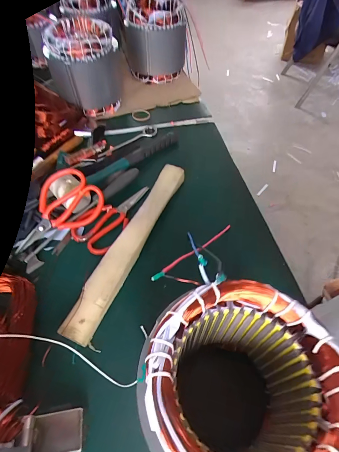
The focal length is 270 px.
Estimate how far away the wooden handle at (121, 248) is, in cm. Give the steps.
Endpoints: (172, 165), (71, 340)
Physical size ≈ 32.5 cm
Apparent size = √((172 − 71)² + (340 − 165)²) = 202 px
Distance = focal length × physical size ÷ apparent size = 270 × 32.5 ÷ 202 = 43.4 cm
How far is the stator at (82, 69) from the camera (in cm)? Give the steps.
Endpoints: (84, 16), (84, 111)
Physical size ≈ 21.4 cm
Apparent size = 111 − 16 = 95 px
Distance = focal length × physical size ÷ apparent size = 270 × 21.4 ÷ 95 = 60.8 cm
